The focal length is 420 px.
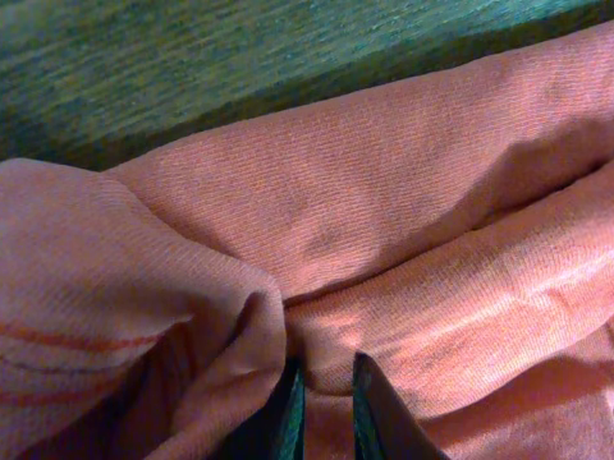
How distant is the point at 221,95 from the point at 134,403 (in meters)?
0.057

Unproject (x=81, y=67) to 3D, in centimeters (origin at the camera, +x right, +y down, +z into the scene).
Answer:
(-3.4, -2.5, 6.5)

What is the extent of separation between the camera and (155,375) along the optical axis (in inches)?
2.98

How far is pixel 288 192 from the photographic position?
0.072 m

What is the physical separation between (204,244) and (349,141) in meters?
0.030

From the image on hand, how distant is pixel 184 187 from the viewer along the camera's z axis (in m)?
0.068

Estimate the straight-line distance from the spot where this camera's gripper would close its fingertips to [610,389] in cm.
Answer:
8.3

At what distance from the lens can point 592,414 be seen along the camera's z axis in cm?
11.0

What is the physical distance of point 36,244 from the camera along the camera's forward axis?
2.26 inches

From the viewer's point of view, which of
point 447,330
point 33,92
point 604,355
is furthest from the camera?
point 604,355

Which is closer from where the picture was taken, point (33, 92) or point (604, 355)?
point (33, 92)

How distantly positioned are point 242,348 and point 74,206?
0.117 ft

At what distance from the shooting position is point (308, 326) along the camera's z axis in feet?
0.260

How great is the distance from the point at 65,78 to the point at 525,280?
89mm

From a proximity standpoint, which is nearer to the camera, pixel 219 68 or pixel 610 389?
pixel 219 68

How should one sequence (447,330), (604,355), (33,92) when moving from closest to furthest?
(33,92)
(447,330)
(604,355)

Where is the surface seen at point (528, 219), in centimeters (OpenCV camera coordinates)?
(4.6, -0.2, 8.2)

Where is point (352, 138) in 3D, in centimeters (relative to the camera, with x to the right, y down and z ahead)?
(0.8, -1.6, 7.2)

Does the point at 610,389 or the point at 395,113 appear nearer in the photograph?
the point at 395,113

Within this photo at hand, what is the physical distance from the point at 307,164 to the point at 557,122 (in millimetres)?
52

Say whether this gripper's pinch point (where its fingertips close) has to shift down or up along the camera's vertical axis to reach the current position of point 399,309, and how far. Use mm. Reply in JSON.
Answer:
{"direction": "up", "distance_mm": 18}

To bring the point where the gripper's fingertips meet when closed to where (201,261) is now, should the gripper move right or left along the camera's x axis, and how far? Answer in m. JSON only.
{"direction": "left", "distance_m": 0.021}

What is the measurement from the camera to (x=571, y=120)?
80mm

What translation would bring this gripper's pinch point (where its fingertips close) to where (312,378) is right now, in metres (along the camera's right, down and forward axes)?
(-0.003, -0.003, -0.010)

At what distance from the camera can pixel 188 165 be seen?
0.223 feet

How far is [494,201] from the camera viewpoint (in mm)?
84

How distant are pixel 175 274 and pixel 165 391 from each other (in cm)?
2.5
